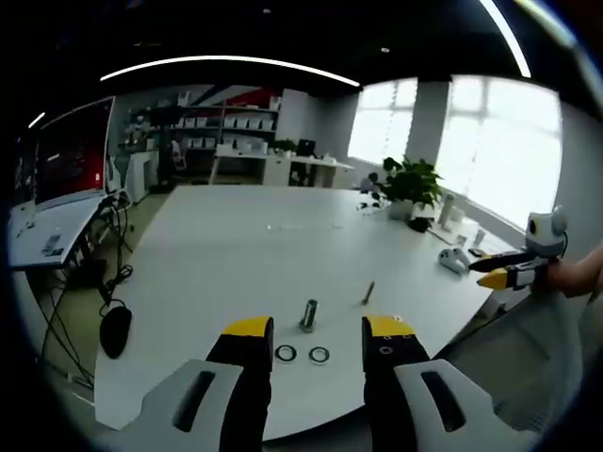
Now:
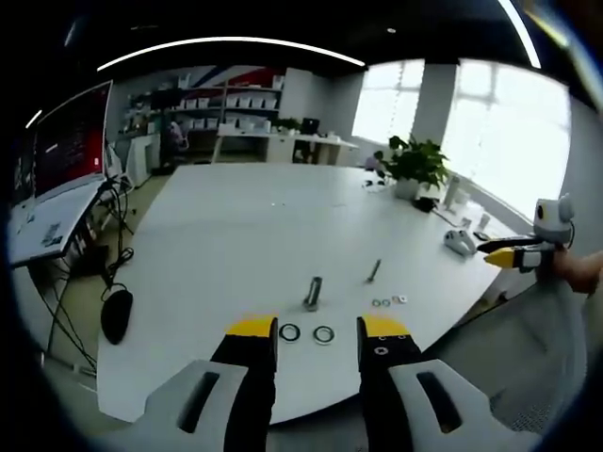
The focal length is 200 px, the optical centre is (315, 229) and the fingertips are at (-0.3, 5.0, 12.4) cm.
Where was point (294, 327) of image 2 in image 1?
[290, 348]
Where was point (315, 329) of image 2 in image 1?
[310, 350]
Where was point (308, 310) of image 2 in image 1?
[304, 331]
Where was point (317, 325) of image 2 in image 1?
[313, 346]
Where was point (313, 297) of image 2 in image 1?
[308, 319]
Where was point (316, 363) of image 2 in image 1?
[312, 382]
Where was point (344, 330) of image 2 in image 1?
[339, 350]
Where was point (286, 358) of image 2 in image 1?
[282, 376]
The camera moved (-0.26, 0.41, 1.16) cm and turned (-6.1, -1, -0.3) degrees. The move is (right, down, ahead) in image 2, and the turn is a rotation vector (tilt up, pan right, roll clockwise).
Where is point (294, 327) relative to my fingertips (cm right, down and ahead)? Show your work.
Match in image 1: (290, 348)
Lens distortion: too large to triangulate
Depth by eye ≈ 29.9 cm
Right of the camera ≈ -3.4 cm
Down from the camera ≈ 16.2 cm
From the fingertips = (right, down, depth) − fingertips = (-3.4, 16.2, 29.9) − (-0.3, 5.0, 12.4) = (-3.1, 11.2, 17.5) cm
Between the fingers? no
